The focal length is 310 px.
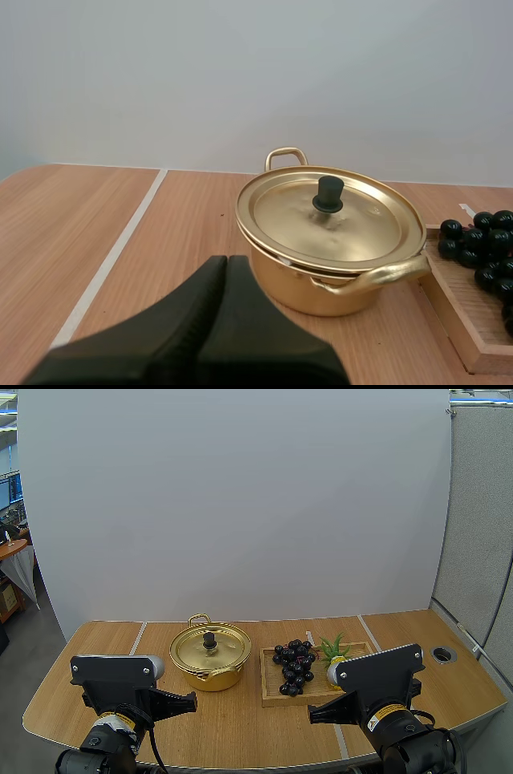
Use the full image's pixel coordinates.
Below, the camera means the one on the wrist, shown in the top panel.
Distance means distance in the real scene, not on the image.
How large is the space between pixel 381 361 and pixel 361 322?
0.118 ft

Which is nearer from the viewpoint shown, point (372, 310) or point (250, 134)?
point (372, 310)

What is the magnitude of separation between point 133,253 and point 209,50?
0.888 feet

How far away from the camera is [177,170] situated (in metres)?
0.503

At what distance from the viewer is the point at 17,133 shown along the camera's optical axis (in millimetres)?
474

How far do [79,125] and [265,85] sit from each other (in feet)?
0.939

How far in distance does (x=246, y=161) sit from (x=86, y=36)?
0.893 feet

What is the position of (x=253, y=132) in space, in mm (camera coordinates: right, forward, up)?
(-14, 466, 86)

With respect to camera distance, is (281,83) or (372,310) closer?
(372,310)

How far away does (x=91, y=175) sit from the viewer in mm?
477

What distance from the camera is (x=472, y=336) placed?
23.5 cm

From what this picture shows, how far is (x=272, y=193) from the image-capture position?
32.0cm

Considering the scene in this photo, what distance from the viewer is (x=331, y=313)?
10.47 inches

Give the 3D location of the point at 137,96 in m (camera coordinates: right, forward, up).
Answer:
(-0.177, 0.441, 0.133)

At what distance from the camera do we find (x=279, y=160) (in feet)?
1.605

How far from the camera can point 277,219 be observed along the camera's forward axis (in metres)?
0.275
